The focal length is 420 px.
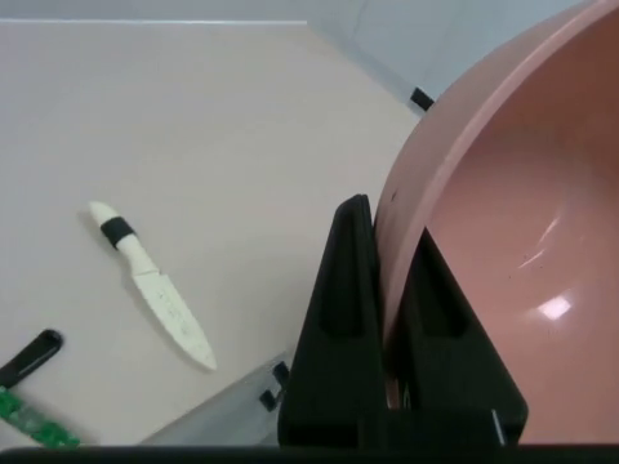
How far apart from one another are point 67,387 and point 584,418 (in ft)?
1.106

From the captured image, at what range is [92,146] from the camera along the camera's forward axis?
20.18 inches

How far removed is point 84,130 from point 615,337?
559 millimetres

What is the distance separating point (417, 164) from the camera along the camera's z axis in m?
0.092

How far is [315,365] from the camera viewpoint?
0.070m

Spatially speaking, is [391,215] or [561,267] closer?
[391,215]

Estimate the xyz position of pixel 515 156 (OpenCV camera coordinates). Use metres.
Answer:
(0.071, -0.026, 0.141)

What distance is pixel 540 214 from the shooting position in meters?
0.153

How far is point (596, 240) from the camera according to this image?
154 millimetres

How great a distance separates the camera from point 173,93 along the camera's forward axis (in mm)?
632

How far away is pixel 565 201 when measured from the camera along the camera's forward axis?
15.2 cm

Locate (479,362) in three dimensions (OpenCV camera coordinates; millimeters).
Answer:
(28, 22, 67)

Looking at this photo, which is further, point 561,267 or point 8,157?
point 8,157

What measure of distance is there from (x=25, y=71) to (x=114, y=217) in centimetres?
30.0

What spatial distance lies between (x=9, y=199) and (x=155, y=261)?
0.494 ft

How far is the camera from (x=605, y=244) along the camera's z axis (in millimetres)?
153

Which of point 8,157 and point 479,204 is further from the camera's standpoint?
point 8,157

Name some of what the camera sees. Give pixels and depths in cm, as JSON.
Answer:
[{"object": "white knife", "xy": [152, 284], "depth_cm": 39.6}, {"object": "bowl", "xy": [593, 245], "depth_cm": 15.4}]
